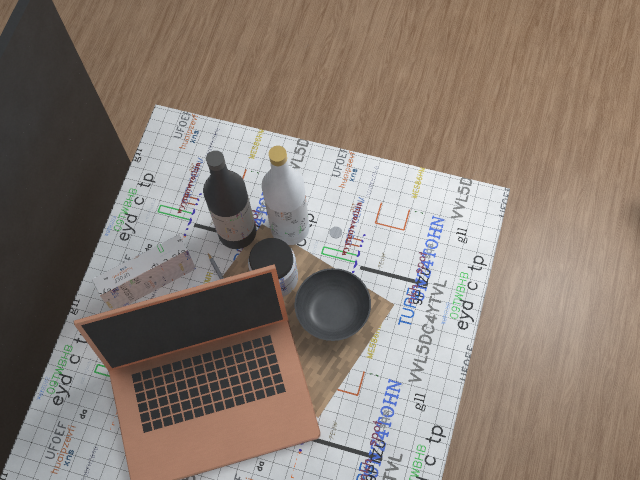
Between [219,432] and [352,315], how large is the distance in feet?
1.062

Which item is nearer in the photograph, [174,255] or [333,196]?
[174,255]

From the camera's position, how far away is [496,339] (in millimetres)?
2330

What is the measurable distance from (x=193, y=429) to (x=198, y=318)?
8.00 inches

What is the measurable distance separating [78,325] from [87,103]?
616 millimetres

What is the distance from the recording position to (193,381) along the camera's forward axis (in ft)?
5.448

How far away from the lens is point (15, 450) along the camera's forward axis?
1637 mm

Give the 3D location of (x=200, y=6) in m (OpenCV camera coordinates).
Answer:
(-0.363, -0.710, 2.777)

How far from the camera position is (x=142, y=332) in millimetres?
1583

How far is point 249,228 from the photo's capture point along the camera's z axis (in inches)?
67.88

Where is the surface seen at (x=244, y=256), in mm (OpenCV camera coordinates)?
(-146, 32, 1768)

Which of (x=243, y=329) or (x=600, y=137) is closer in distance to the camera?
(x=243, y=329)

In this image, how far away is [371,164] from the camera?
183.6 cm

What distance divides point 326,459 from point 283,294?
1.030 feet

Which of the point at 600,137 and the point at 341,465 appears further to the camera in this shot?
the point at 600,137

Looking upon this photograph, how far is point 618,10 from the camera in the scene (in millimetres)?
2711

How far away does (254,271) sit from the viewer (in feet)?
4.984
